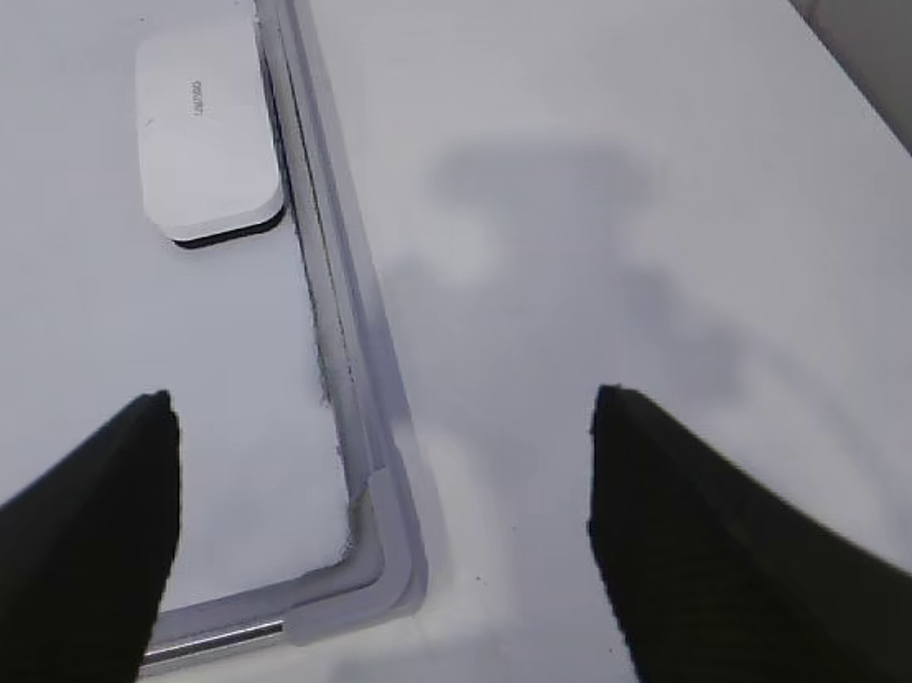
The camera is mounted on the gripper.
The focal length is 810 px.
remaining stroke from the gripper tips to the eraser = 27.5 centimetres
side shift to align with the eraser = Left: 8.0 centimetres
